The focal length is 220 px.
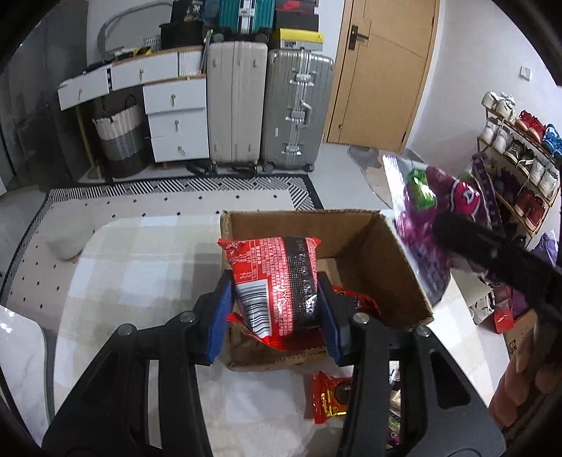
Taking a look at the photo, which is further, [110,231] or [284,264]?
[110,231]

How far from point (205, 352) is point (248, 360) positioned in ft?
0.65

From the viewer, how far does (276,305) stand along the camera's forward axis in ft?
0.33

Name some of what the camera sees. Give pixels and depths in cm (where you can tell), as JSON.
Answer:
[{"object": "table", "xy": [139, 253], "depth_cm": 30.8}, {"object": "shoe rack", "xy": [520, 148]}, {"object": "small red snack packet", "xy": [330, 397], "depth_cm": 18.6}, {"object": "open cardboard box", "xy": [365, 225]}]

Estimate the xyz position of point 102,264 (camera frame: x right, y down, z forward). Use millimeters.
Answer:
(-301, 72, 275)

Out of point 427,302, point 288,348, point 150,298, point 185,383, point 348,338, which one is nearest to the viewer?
point 185,383

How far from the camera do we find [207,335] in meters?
0.07

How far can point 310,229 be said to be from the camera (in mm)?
296

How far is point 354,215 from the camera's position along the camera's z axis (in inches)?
11.20

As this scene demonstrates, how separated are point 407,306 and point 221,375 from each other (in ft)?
0.79

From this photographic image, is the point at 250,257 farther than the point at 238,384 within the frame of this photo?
No

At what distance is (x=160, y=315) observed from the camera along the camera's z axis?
0.24m

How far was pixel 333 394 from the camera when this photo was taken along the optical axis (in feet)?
0.61

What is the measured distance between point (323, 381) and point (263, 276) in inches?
7.86

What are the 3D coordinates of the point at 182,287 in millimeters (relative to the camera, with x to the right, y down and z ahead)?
(-137, 94, 281)

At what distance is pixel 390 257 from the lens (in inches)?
10.18

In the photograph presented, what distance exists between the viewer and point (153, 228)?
35.1 cm

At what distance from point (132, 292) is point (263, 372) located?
0.713 feet
